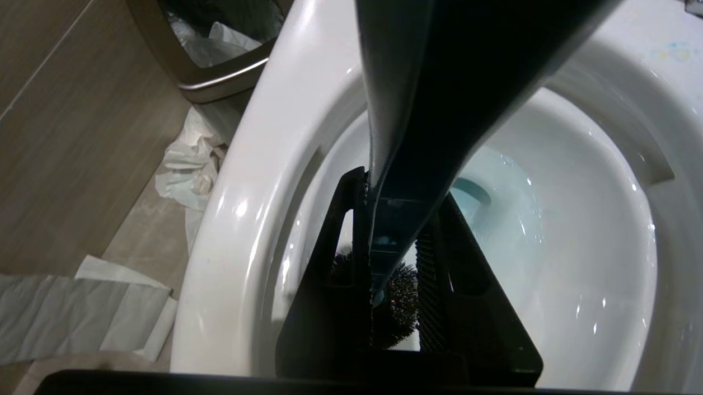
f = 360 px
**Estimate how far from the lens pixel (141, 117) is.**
60.1 cm

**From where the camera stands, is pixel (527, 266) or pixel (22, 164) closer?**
Pixel (527, 266)

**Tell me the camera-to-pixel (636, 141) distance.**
28.3 cm

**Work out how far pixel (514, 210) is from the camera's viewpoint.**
39.2 cm

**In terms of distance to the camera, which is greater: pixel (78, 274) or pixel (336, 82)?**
Pixel (78, 274)

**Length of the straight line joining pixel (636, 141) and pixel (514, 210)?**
13.4 cm

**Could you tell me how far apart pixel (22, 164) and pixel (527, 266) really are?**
61.3 cm

